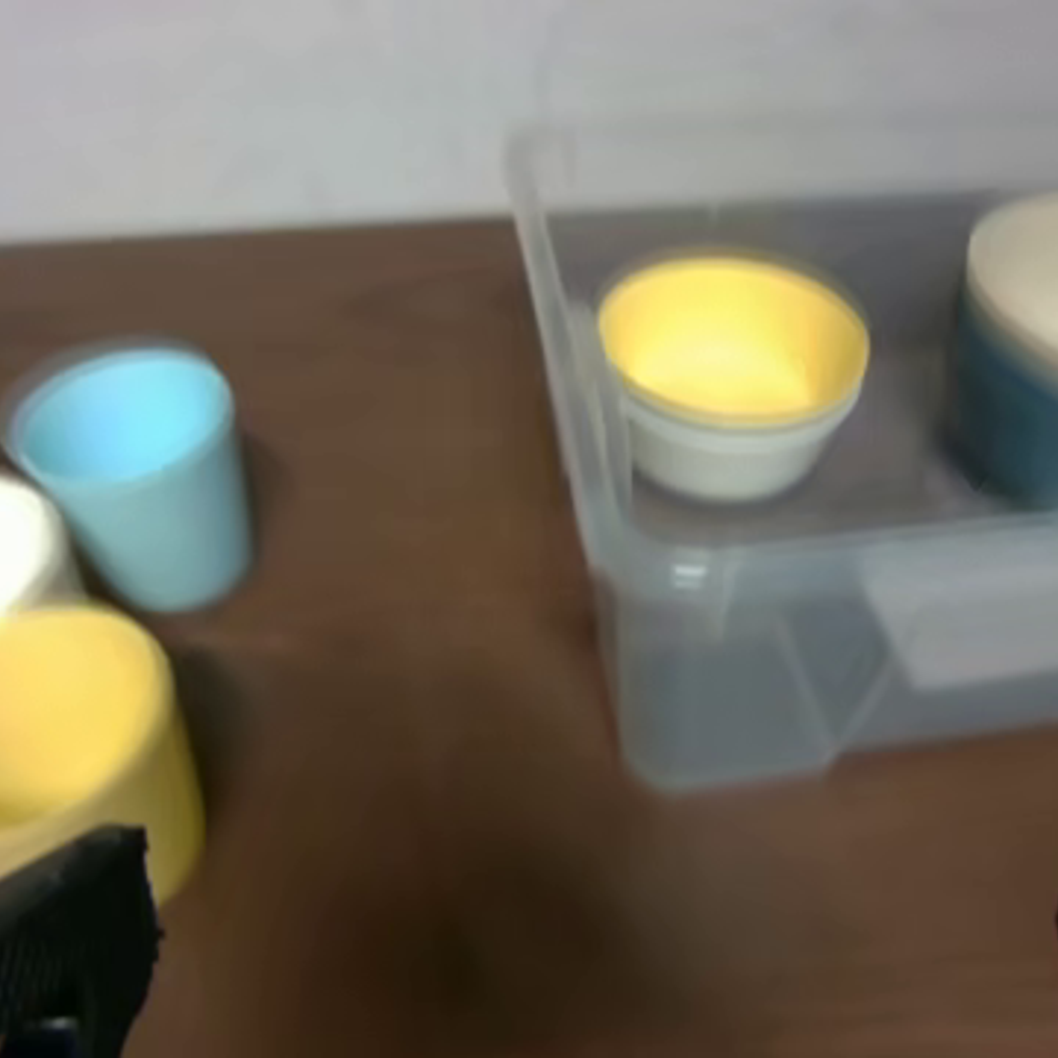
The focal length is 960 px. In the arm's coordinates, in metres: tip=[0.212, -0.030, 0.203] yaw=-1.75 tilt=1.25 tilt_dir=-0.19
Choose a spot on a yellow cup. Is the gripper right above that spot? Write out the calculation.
Yellow cup: at (24, 750)
Where the gripper would land: below the picture
Offset right in the picture ≈ -0.177 m
Offset up in the picture ≈ 0.124 m
Picture right, in the arm's axes = (cos(yaw), sin(yaw)) = (cos(-1.75), sin(-1.75)) = (-0.178, -0.984)
Picture up, in the arm's axes = (-sin(yaw), cos(yaw)) = (0.984, -0.178)
Move = offset right × picture right + offset up × picture up = -0.177 × (-0.178, -0.984) + 0.124 × (0.984, -0.178) = (0.154, 0.152) m
Target = tip + move = (0.212, -0.030) + (0.154, 0.152) = (0.366, 0.122) m
Distance to move = √(0.154² + 0.152²) = 0.216 m
Lined up (within 0.02 m)? 0.216 ≥ 0.02, so no
